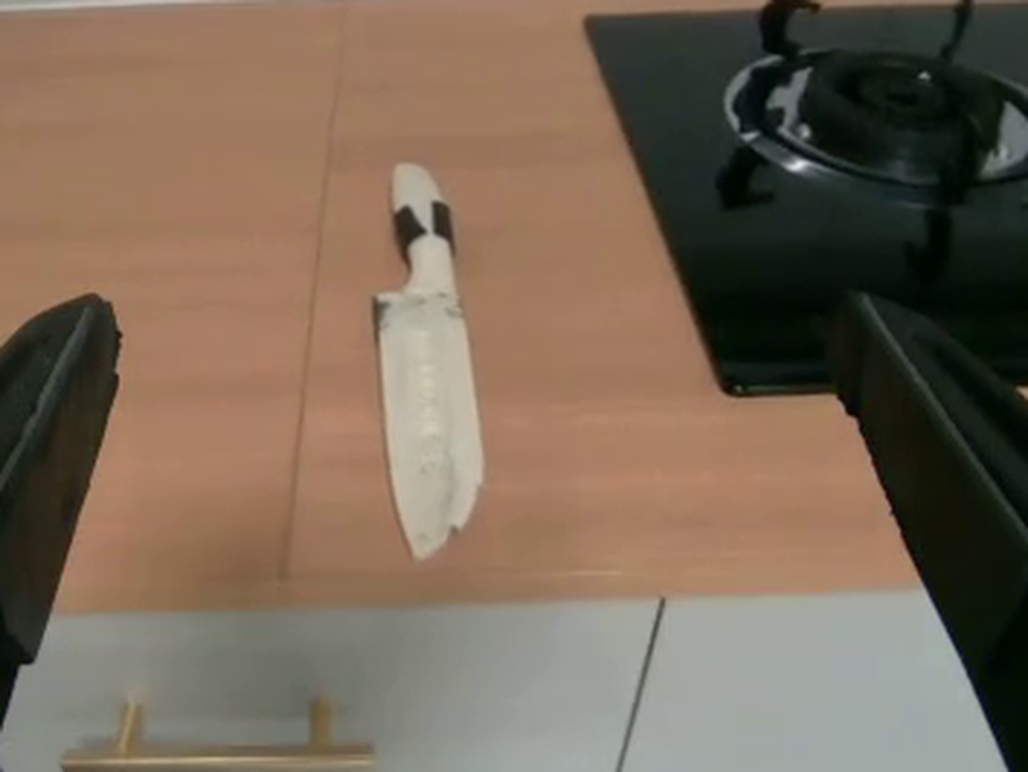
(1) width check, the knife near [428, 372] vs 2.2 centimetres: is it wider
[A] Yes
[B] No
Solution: A
